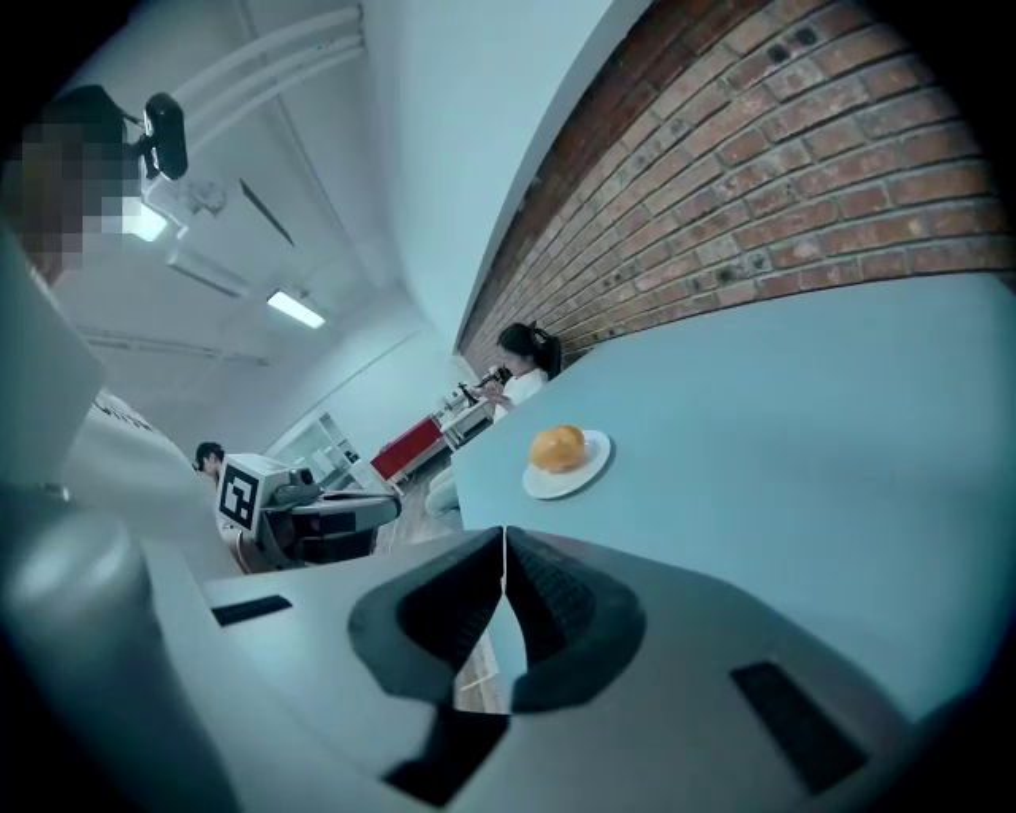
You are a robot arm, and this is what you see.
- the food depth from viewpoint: 335 mm.
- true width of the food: 77 mm.
